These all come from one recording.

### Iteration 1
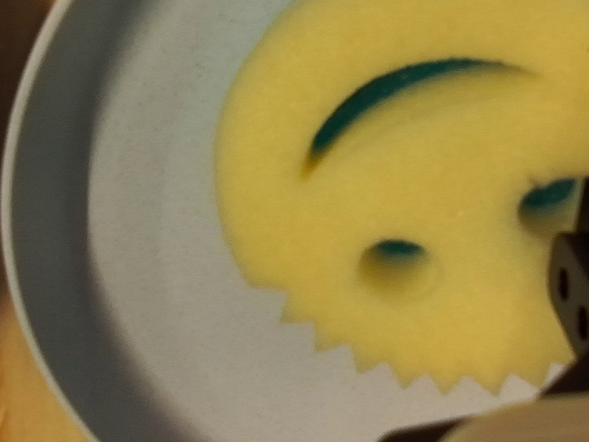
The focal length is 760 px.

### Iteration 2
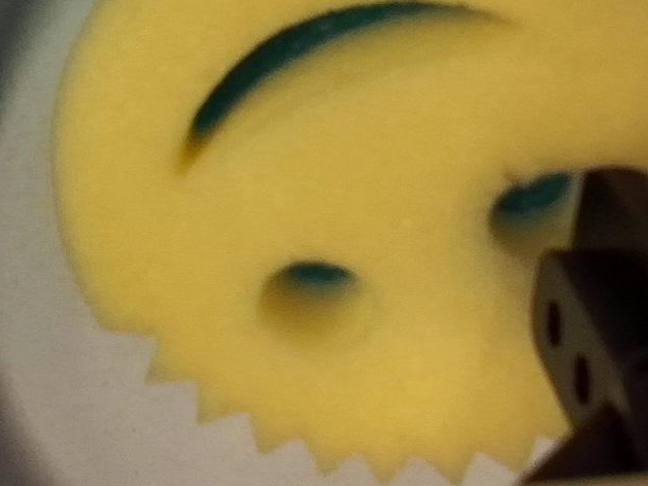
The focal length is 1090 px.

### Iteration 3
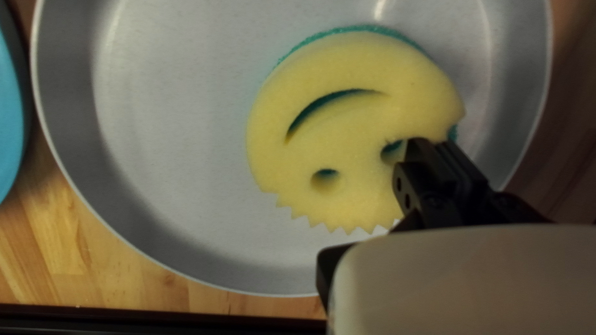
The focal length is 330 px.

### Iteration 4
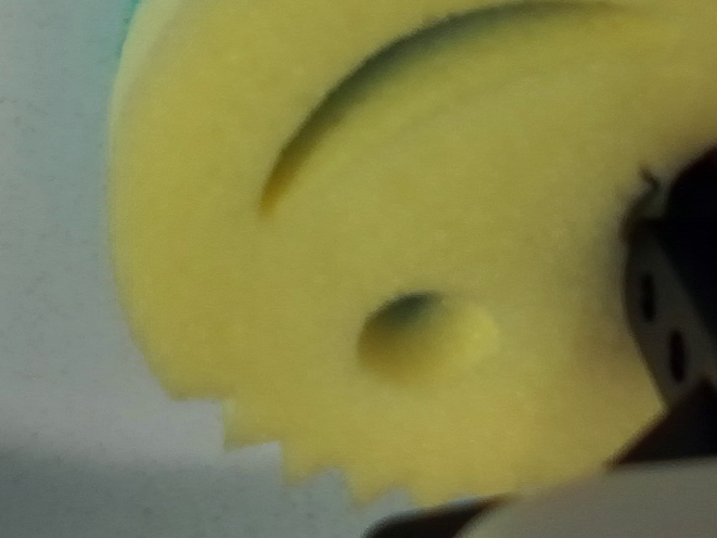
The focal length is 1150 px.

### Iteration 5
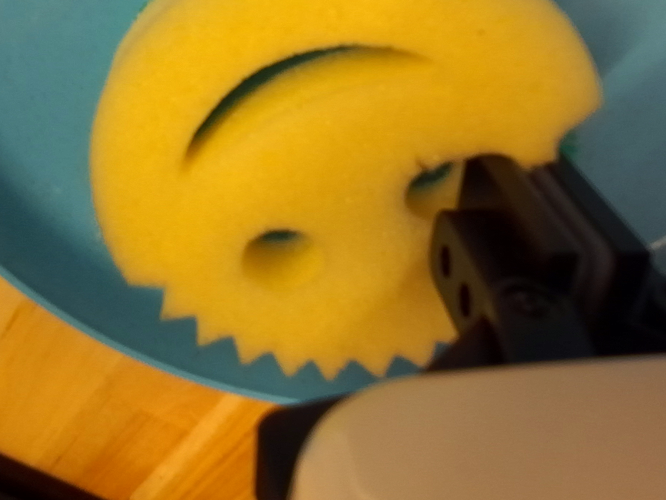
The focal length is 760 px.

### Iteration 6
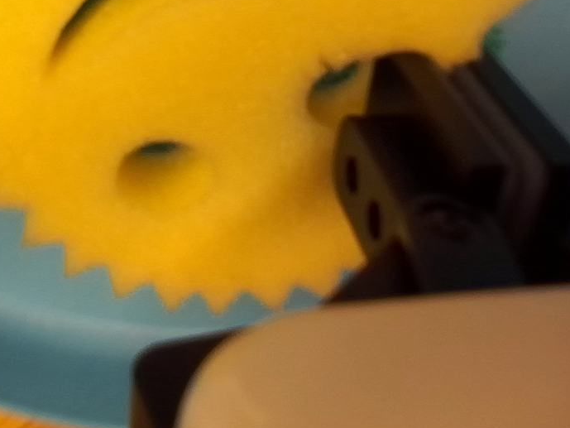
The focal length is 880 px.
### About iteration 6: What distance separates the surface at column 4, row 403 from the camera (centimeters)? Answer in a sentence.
From the lens, the surface at column 4, row 403 is about 21.0 cm away.

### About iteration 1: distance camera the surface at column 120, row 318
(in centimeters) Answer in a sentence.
The surface at column 120, row 318 lies at roughly 23.3 cm from the camera.

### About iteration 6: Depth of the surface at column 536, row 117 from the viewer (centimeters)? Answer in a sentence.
The surface at column 536, row 117 lies at roughly 13.9 cm from the camera.

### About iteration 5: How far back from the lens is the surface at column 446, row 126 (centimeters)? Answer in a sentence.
Relative to the camera, the surface at column 446, row 126 sits at a depth of 14.5 cm.

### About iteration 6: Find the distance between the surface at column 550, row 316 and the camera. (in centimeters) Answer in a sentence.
From the lens, the surface at column 550, row 316 is about 8.6 cm away.

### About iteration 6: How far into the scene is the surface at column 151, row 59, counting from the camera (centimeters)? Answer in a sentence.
The distance from the camera to the surface at column 151, row 59 is 14.3 cm.

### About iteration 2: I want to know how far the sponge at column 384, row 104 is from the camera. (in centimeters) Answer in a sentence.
The sponge at column 384, row 104 lies at roughly 14.5 cm from the camera.

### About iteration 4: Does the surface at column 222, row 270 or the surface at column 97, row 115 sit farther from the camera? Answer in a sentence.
Of the surface at column 222, row 270 and the surface at column 97, row 115, the one with the larger depth is the surface at column 97, row 115.

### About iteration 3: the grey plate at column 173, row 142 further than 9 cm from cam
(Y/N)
Y

